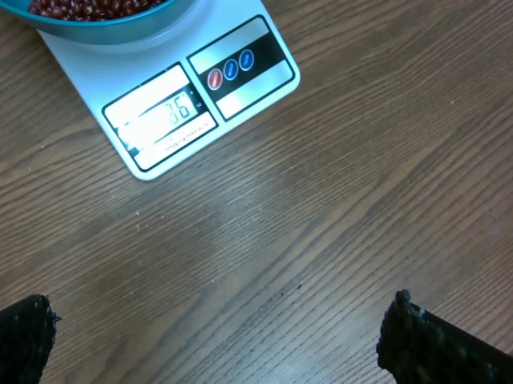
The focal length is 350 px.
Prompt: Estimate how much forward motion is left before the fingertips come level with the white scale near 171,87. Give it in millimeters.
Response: 195 millimeters.

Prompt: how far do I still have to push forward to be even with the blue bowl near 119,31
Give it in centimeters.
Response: 15.1 centimeters.

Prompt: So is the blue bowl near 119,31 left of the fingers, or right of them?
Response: Left.

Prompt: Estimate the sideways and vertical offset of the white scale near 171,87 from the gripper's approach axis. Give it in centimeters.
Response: Left: 3.8 centimeters and up: 3.0 centimeters.

